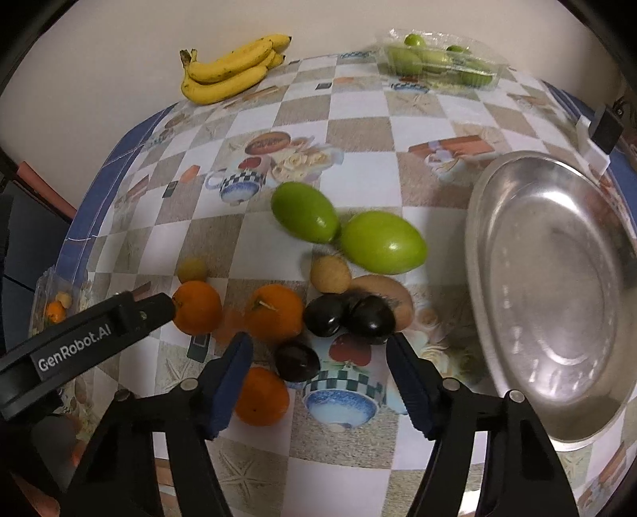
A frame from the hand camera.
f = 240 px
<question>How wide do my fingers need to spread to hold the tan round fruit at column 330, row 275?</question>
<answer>0.025 m or so.</answer>
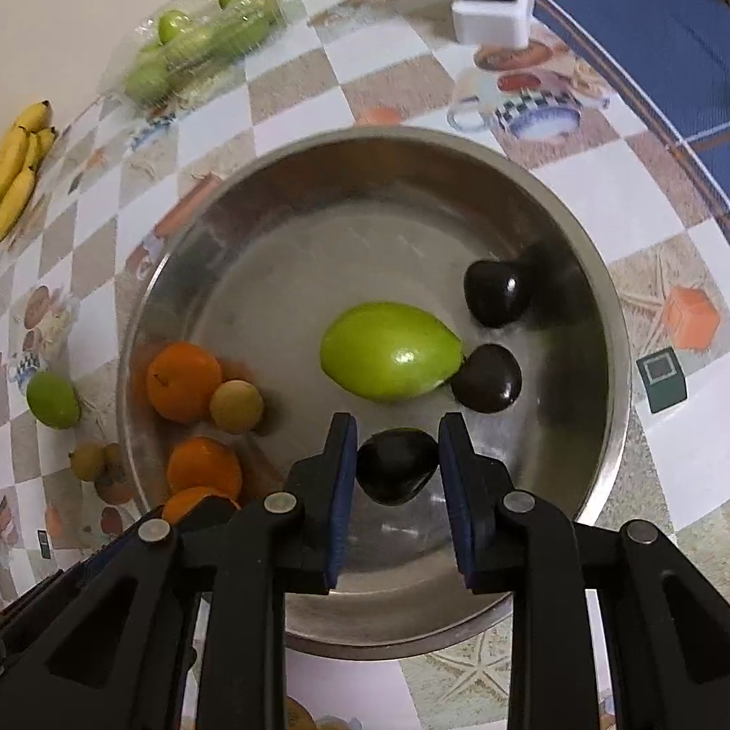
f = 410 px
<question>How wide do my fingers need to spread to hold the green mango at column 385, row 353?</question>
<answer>0.037 m or so.</answer>
